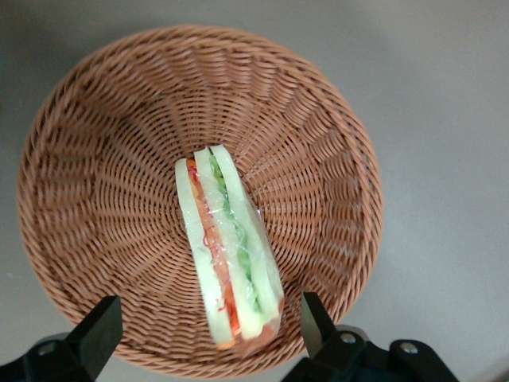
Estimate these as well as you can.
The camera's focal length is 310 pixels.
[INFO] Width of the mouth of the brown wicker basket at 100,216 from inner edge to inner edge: 0.270 m
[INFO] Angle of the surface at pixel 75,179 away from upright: 29°
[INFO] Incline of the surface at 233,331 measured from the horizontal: 8°
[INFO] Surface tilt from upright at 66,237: 34°
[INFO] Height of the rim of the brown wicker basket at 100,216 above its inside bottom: 0.048 m
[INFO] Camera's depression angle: 79°
